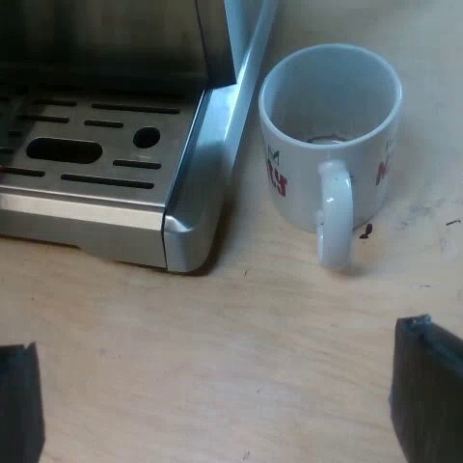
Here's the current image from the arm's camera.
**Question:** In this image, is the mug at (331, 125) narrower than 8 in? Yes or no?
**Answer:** yes

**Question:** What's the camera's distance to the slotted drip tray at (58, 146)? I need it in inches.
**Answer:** 16.5

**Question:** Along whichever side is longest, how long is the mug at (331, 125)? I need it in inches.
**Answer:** 4.8

